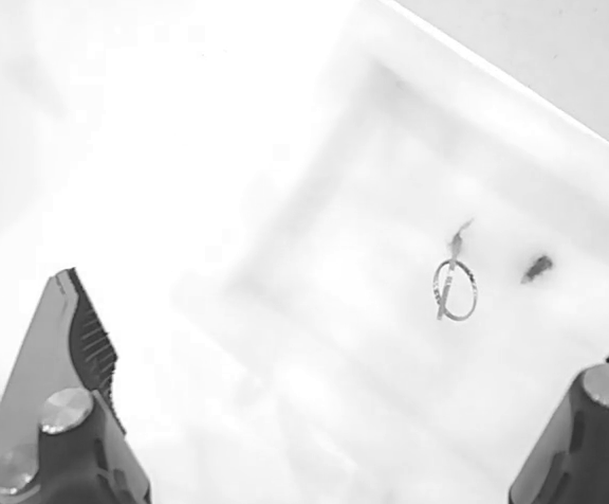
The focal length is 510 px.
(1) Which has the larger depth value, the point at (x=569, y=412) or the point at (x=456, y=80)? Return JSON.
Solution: {"estimate": "point at (x=456, y=80)"}
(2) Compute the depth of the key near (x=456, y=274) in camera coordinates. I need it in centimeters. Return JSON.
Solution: {"estimate_cm": 22.6}
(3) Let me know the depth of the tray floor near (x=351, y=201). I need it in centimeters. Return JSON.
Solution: {"estimate_cm": 23.7}
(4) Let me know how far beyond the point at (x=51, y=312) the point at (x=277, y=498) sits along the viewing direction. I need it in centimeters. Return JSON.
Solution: {"estimate_cm": 17.5}
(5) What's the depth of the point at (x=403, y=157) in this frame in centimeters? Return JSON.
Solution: {"estimate_cm": 22.7}
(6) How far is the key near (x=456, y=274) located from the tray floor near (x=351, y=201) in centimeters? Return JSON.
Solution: {"estimate_cm": 5.9}
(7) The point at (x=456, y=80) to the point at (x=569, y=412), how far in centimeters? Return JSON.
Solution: {"estimate_cm": 16.9}
